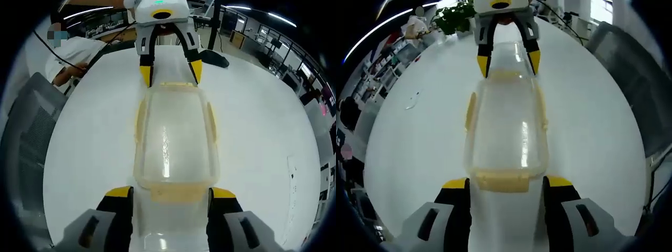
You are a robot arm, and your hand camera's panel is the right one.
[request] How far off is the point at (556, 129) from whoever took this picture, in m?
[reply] 0.148 meters
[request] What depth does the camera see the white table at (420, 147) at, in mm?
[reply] 165 millimeters
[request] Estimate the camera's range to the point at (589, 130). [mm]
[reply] 137 millimeters
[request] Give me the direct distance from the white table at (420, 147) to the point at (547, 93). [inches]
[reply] 10.1 inches
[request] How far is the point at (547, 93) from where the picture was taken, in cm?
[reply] 17.9 centimeters
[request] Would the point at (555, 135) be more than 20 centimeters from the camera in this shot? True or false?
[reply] false
